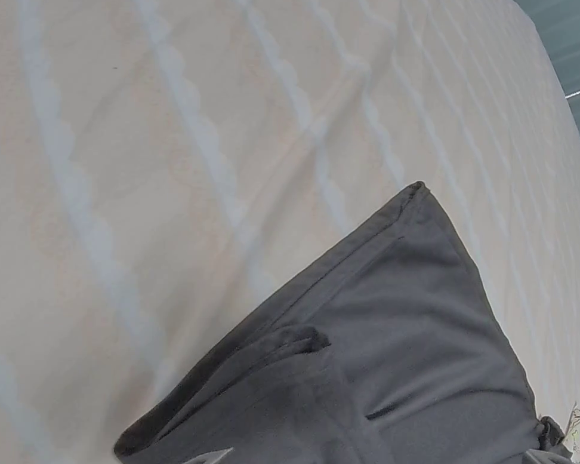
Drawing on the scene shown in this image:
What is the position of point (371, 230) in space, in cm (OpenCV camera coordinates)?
(6.0, -0.2, 23.0)

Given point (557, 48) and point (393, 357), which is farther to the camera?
point (557, 48)

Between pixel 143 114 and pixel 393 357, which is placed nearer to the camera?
pixel 143 114

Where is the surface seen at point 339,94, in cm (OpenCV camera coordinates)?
(3.6, -11.3, 25.1)

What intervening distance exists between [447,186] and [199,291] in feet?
0.841

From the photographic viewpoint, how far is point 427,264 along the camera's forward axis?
242mm

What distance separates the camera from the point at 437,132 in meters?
0.311

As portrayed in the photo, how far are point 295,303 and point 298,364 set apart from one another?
3.7 cm

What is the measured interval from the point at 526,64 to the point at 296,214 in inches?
31.71

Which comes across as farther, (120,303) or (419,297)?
(419,297)

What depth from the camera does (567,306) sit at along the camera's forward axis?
0.424 metres

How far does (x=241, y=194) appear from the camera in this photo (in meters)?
0.196

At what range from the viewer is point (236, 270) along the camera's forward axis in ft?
0.599

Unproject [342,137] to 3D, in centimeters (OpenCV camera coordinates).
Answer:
(3.8, -7.5, 24.3)

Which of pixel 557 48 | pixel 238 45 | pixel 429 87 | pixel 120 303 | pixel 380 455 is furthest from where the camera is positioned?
pixel 557 48

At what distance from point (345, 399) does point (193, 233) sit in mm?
139

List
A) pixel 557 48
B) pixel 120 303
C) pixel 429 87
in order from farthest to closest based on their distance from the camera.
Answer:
pixel 557 48 > pixel 429 87 > pixel 120 303

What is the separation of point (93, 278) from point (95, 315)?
0.018 metres

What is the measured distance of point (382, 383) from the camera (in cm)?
19.7

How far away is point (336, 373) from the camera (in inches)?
7.24

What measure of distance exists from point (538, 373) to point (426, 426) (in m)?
0.276

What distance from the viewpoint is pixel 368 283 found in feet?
0.704

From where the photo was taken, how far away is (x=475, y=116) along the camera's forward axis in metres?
0.367
